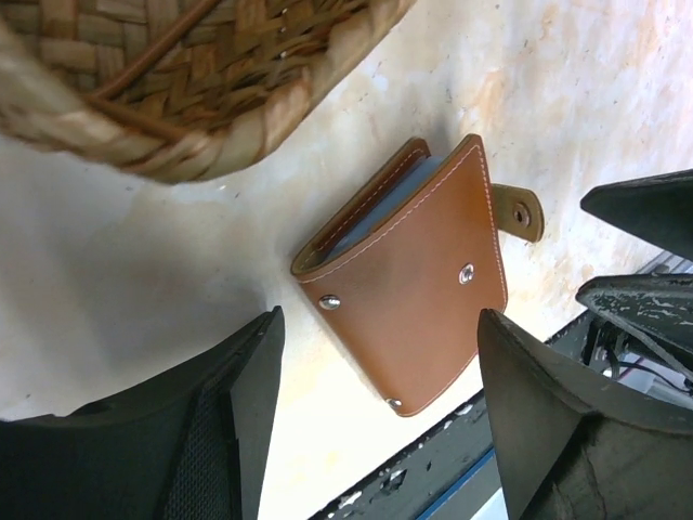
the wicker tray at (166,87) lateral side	Left
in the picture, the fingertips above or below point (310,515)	Above
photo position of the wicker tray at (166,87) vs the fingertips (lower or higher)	Higher
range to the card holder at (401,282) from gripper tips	22 millimeters
